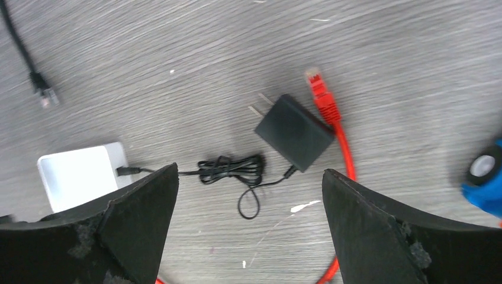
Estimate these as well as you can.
What's the remaining forward stroke to the black power adapter located at (290, 128)?
Answer: 4 centimetres
Is the black power adapter located at (290, 128) located at the right of the gripper, in this picture? (Y/N)
Answer: Y
